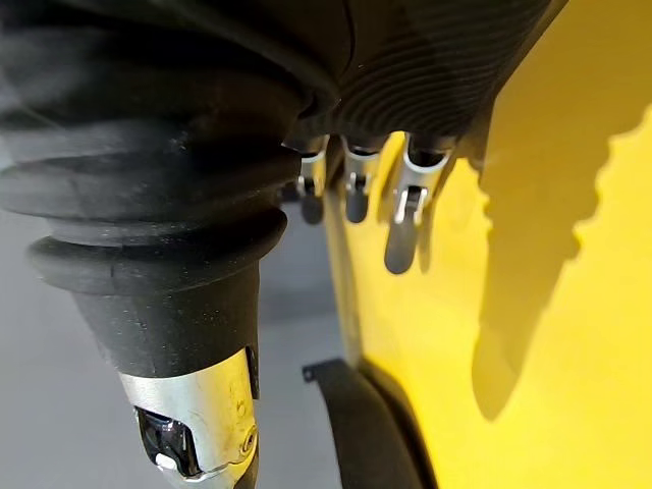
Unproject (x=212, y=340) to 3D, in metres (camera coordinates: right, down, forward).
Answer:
(-0.025, 0.020, 0.071)

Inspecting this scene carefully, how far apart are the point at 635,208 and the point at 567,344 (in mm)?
49

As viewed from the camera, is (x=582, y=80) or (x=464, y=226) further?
(x=464, y=226)

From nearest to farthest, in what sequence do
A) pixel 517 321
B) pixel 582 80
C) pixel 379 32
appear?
pixel 379 32 < pixel 582 80 < pixel 517 321

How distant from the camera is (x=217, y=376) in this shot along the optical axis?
77 millimetres

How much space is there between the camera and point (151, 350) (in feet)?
0.223

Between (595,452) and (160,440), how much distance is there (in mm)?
132

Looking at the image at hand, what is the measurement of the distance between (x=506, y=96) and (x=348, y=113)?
68 millimetres

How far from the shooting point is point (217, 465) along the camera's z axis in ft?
0.287

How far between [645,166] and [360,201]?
0.118 metres

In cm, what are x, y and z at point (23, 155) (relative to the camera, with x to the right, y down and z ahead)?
(-4.5, -1.6, 4.7)

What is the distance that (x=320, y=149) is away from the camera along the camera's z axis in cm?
13.9

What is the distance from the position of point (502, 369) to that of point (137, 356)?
0.140 metres

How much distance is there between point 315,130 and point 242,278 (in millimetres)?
53

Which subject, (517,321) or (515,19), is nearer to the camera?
(515,19)

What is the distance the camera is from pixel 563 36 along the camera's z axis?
88mm

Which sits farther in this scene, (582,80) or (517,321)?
(517,321)

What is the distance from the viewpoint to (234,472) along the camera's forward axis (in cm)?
9.2

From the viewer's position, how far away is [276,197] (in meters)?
0.074

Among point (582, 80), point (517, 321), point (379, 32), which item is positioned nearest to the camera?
point (379, 32)

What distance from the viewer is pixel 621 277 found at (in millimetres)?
82

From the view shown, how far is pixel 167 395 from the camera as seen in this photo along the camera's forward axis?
75mm

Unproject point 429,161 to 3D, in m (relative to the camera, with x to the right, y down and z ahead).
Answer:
(0.044, -0.038, 0.121)
